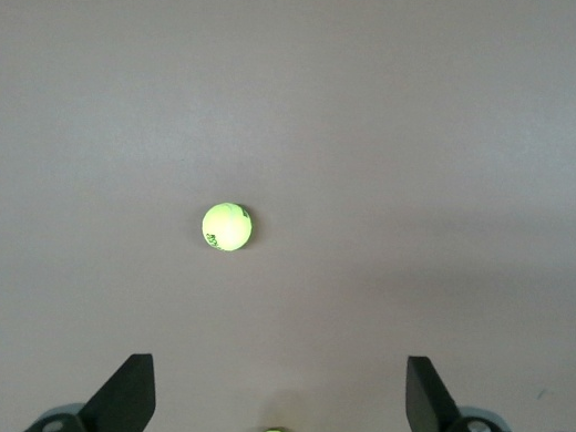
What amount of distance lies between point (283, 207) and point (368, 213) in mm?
126

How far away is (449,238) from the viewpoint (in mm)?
626

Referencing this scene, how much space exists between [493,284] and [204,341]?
450mm

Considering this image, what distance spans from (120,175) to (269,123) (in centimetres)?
23.6

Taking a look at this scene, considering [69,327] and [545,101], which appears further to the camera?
[69,327]

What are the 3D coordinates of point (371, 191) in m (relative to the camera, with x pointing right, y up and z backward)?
(0.123, 0.037, -0.626)

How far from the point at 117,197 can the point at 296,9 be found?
0.377 meters

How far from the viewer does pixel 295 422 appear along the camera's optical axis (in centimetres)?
67.7

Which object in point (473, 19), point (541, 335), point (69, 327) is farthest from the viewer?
point (69, 327)

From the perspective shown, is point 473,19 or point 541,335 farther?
point 541,335

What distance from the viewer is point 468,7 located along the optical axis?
0.587 m

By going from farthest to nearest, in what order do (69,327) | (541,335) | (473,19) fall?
1. (69,327)
2. (541,335)
3. (473,19)

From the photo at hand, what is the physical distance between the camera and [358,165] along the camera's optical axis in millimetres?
623

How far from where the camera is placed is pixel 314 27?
0.604 metres

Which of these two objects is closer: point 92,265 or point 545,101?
point 545,101

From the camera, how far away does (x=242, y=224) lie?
1.945ft

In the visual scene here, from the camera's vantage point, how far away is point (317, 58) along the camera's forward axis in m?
0.609

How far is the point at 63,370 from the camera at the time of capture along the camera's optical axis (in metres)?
0.690

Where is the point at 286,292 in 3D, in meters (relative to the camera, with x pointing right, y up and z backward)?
(-0.002, -0.117, -0.652)

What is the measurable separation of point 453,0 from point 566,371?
22.81 inches

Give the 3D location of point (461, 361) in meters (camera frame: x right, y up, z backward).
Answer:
(0.267, -0.225, -0.647)

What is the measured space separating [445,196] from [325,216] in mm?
179

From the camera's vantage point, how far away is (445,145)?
2.005 feet
